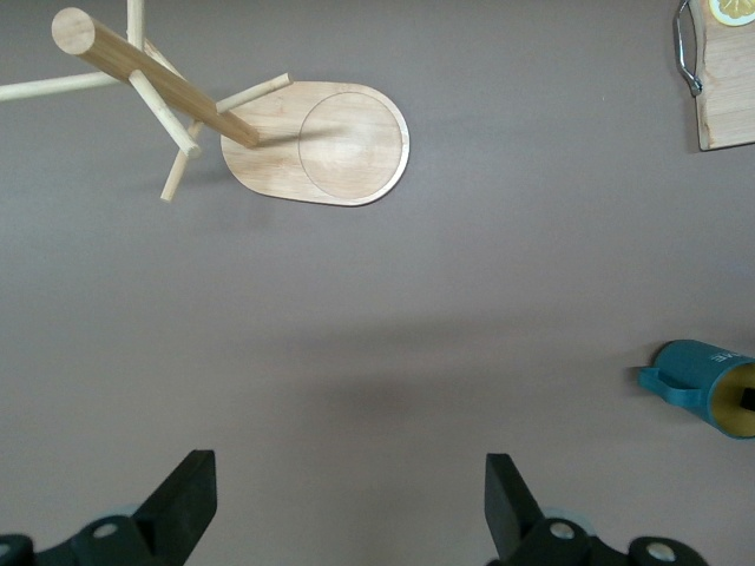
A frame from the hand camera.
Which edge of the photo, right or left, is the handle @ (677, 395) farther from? left
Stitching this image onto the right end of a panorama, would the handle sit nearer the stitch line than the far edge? no
